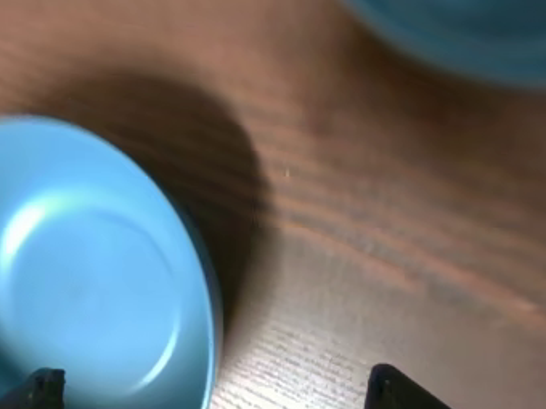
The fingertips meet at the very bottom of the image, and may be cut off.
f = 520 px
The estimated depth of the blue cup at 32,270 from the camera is 10.9 inches.
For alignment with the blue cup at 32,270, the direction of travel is left.
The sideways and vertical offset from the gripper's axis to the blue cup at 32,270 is 3.5 inches to the left and 3.1 inches down.
